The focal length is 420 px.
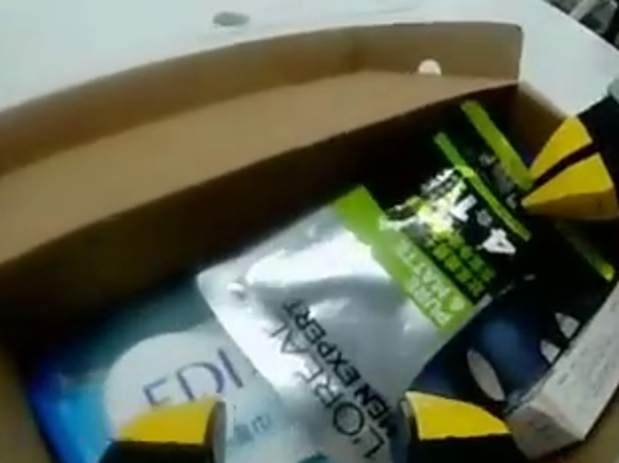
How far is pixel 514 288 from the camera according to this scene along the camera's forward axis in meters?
0.164

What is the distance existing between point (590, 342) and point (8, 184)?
0.956 ft

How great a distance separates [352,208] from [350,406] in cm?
8.2

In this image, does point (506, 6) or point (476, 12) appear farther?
point (506, 6)

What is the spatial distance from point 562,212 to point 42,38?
49.0cm

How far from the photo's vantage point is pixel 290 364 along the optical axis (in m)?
0.151

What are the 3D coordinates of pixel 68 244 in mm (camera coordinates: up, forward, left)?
(-5, 120, 77)

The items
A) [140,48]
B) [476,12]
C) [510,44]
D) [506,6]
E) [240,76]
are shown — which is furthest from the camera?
[506,6]

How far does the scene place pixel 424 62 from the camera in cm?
28.0

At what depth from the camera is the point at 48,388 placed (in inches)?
5.19

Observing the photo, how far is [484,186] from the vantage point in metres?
0.188

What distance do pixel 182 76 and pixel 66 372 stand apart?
0.657ft

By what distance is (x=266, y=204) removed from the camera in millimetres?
164

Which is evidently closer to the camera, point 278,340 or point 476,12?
point 278,340

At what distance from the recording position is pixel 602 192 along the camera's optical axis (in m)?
0.147

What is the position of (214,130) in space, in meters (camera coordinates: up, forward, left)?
(0.059, 0.240, 0.056)

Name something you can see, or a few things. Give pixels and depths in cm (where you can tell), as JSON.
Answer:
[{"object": "blue packet", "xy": [138, 408]}, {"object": "cardboard shoe box", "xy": [58, 168], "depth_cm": 20.1}]

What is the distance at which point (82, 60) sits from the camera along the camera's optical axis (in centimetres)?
33.1
